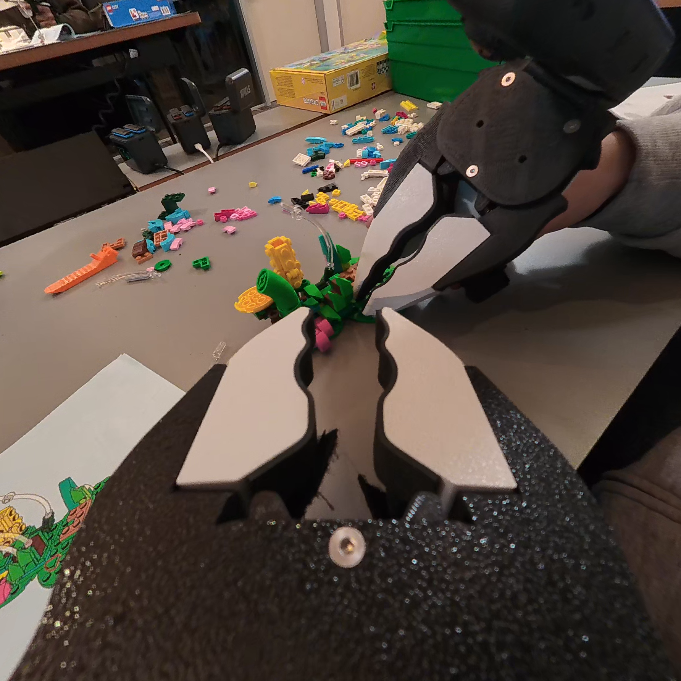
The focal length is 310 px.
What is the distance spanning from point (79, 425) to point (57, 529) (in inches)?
2.48

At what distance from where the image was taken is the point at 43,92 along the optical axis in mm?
1147

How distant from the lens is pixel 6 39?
1.123 metres

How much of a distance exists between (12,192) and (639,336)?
746 millimetres

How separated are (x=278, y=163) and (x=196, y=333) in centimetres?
32.7

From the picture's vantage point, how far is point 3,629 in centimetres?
13.8

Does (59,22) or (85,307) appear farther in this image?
(59,22)

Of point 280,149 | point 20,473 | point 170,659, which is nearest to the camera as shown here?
point 170,659

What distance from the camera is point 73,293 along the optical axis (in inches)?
11.92

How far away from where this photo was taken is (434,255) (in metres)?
0.176

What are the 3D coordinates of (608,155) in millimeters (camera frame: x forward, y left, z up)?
(169, -151, 105)

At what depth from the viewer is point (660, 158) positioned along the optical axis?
170mm

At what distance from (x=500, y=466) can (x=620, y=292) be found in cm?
21.9

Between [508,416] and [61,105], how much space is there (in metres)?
1.930

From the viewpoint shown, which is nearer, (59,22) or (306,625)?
(306,625)

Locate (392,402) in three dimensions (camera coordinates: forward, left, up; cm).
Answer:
(8.2, -1.4, -1.6)

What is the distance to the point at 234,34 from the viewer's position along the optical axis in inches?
122.75

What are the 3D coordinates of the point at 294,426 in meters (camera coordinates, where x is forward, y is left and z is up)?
(0.075, 0.011, -0.021)

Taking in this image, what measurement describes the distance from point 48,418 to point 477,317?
0.980ft

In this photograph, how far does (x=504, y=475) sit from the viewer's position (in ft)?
0.212

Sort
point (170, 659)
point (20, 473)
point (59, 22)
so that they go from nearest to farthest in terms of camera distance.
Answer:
point (170, 659) < point (20, 473) < point (59, 22)

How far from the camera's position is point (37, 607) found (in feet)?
0.466
